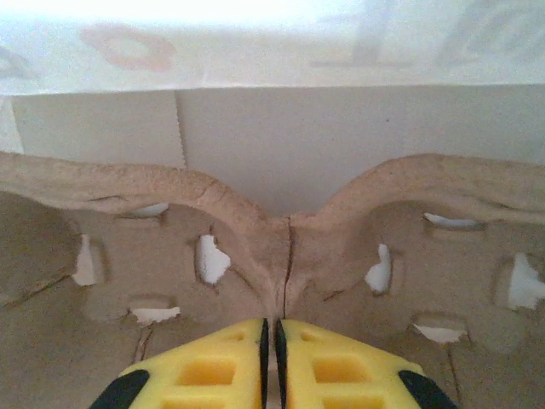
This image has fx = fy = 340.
Of the surface at (375, 320) and the brown pulp cup carrier at (290, 256), which one is farther from the camera?
the surface at (375, 320)
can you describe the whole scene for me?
a brown molded pulp tray with rounded hollows and several cut-out slots fills much of the view. two yellow gripper fingers with black edges come in from the bottom and meet in the middle. behind the tray there's a pale, whitish surface, with a white strip with faint printed markings across the top.
Using depth, how far is the brown pulp cup carrier at (290, 256) from the surface at (128, 103)?
3.1 in
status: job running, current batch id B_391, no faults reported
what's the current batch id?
the current batch id is B_391.
Please verify whether the lens is less than 3 in from the surface at (473, 313).
no
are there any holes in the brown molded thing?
yes, it has several cut-out holes with white showing through.
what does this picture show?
a close-up of yellow gripper fingers in front of a brown molded pulp tray, with pale surfaces behind it.
